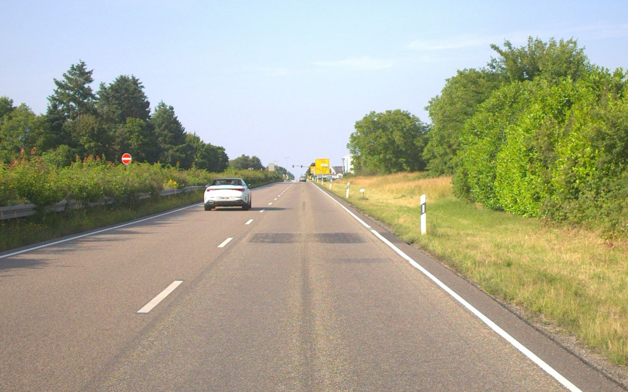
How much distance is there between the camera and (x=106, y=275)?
18.1m

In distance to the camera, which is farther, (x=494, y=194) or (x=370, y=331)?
(x=494, y=194)

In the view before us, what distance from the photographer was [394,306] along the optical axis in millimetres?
14149

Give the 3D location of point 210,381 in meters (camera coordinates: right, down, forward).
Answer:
(-0.76, 1.36, 8.94)

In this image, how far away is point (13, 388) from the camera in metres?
8.61

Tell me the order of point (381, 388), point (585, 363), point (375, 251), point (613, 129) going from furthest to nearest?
1. point (613, 129)
2. point (375, 251)
3. point (585, 363)
4. point (381, 388)

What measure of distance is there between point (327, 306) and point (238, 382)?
5109 millimetres

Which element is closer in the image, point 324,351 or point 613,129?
point 324,351

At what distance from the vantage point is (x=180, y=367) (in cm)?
959

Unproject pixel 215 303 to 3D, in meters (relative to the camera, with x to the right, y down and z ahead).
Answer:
(-1.17, 1.26, 14.38)

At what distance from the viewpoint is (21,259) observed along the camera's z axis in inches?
833

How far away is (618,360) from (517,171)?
30409mm

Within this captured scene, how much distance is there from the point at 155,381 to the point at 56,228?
64.5 ft

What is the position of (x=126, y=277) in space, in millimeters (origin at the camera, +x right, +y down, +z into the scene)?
(-2731, 1179, 17633)

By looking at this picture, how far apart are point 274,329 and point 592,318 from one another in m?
3.61

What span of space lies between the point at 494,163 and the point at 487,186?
2.08m

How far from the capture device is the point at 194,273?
18.4 m

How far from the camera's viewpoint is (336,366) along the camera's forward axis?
9.75 metres

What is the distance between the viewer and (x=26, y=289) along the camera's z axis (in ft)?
52.2

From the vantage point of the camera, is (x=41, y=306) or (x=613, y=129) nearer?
(x=41, y=306)

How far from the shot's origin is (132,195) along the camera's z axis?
3976cm

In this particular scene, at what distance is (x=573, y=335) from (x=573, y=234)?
1895cm

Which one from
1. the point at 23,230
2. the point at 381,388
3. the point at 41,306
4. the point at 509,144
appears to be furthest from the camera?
the point at 509,144
